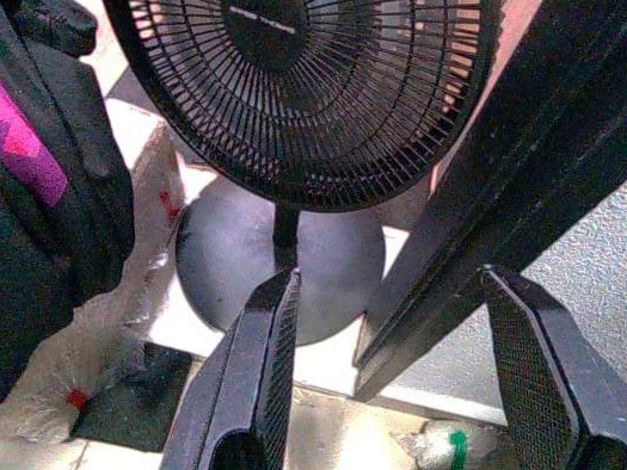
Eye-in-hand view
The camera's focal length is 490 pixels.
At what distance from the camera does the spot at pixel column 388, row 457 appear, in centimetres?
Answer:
73.6 centimetres
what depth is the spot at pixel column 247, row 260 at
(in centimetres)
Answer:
77.6 centimetres
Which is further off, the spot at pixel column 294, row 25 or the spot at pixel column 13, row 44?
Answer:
the spot at pixel column 294, row 25
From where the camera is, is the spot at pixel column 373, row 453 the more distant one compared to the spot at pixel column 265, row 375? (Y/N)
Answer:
Y
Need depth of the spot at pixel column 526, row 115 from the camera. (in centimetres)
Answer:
23.9 centimetres
